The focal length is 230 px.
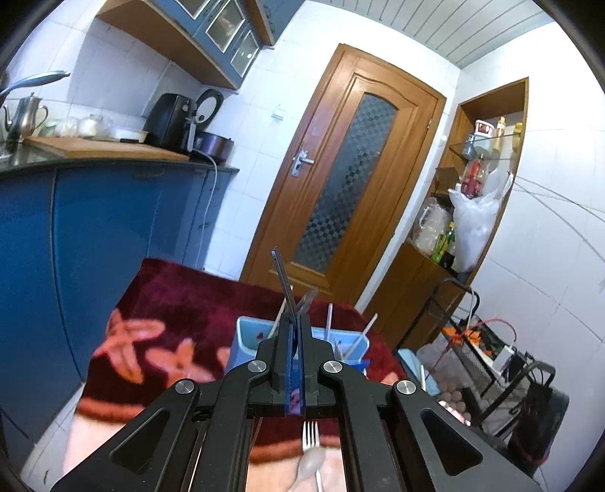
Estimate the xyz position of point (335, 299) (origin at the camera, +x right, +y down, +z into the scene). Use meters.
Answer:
(0.277, 0.295, 1.672)

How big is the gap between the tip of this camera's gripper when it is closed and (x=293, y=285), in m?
1.51

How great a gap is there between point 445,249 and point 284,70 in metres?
1.49

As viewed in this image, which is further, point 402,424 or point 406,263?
point 406,263

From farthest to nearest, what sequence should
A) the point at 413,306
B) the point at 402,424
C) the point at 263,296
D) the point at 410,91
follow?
the point at 410,91
the point at 413,306
the point at 263,296
the point at 402,424

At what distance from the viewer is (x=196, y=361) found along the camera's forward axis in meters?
0.29

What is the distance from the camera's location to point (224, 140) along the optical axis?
1.17 metres

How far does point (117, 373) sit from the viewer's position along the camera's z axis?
0.697 feet

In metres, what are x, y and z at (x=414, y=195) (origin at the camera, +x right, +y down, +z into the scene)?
(0.798, -0.431, 1.406)

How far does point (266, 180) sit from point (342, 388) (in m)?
1.51

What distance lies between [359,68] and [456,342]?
1.63m

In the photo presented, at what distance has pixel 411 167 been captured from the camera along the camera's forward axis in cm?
134.8

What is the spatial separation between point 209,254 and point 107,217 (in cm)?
114.4

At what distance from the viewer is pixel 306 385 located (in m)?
0.07

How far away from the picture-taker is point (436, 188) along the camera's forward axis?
123.3cm

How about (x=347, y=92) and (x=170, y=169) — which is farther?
(x=347, y=92)

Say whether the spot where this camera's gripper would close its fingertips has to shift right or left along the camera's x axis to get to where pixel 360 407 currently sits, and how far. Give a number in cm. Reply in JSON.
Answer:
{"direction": "right", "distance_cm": 1.8}

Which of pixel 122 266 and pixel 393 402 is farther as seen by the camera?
pixel 122 266

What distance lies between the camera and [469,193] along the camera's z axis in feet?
2.93

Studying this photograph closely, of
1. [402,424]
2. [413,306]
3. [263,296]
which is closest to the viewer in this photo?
[402,424]

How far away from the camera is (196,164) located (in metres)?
0.86

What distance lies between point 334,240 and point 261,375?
4.938ft

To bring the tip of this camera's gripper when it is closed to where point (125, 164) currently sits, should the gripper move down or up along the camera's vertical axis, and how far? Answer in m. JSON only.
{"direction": "up", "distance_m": 0.298}

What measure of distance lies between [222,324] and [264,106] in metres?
1.43

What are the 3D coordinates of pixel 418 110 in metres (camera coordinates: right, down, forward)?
(0.830, -1.021, 1.207)

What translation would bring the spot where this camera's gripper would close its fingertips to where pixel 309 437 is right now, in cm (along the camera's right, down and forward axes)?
(1.6, 19.8, 10.9)

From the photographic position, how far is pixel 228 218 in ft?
5.06
